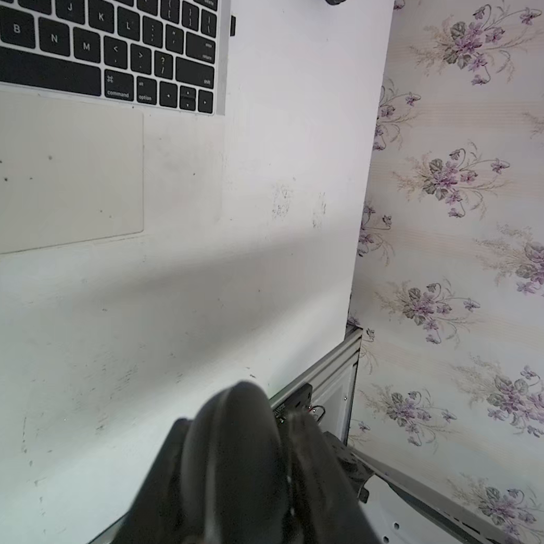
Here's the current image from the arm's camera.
### the receiver near (232, 25) less than 0.1 m from the end effector fingertips
Write 1 for yes and 0 for no.
0

### Measure the gap from the fingertips to the black oval mouse near (235, 444).
0.016 m

